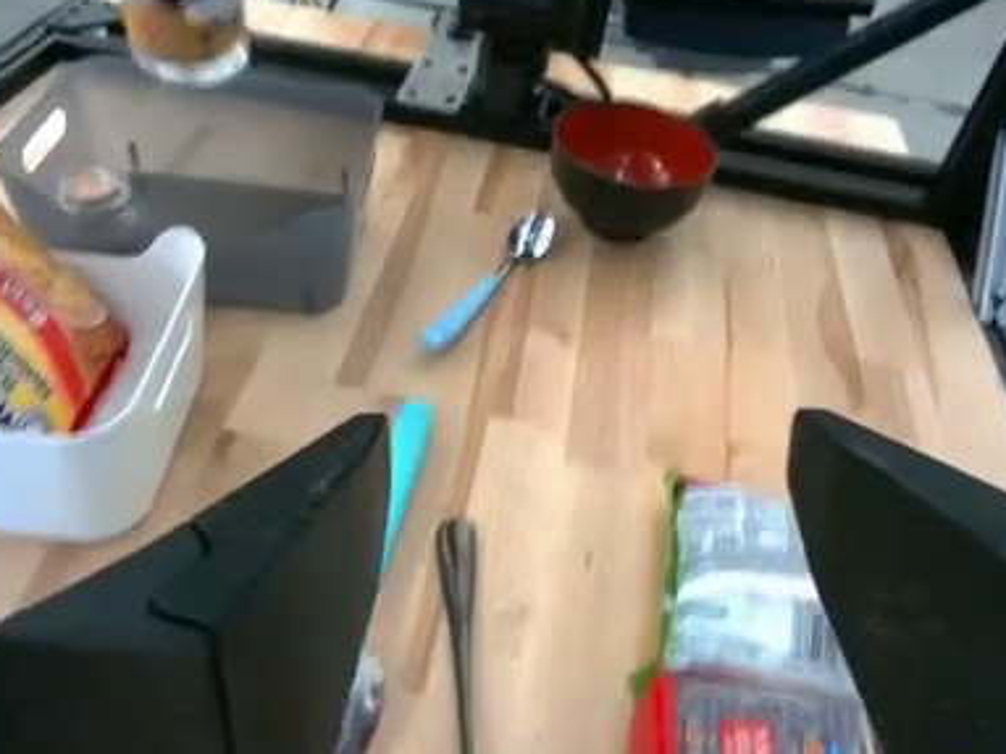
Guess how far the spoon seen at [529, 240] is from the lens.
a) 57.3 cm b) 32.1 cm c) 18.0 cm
a
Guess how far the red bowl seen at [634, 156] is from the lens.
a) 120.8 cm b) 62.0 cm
b
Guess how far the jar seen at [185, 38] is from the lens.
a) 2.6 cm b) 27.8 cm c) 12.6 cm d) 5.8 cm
b
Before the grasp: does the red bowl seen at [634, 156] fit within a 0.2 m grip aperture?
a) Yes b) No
a
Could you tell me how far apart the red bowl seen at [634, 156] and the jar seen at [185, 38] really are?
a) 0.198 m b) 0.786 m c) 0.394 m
c
